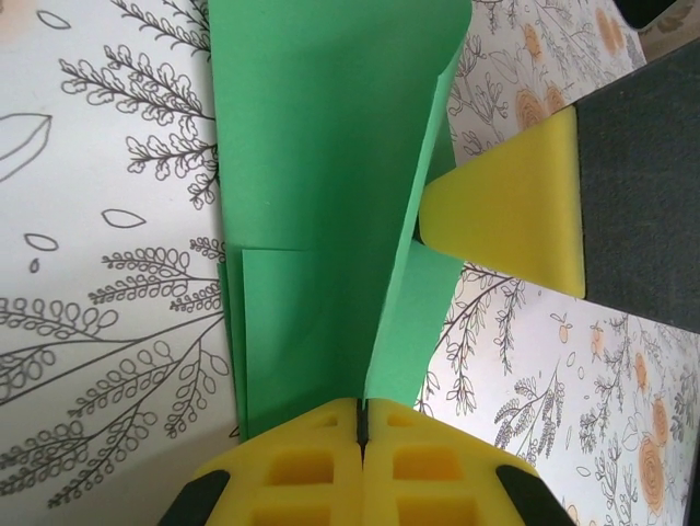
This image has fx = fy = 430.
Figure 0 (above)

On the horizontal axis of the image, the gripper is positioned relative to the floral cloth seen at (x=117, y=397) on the right.
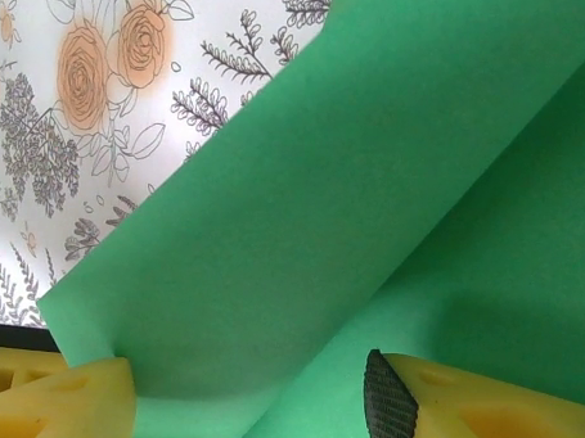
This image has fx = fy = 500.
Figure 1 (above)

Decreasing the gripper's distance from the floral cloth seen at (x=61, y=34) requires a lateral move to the left.
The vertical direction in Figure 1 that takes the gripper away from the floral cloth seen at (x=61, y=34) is down.
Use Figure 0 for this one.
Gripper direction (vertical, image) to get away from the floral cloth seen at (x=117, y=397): down.
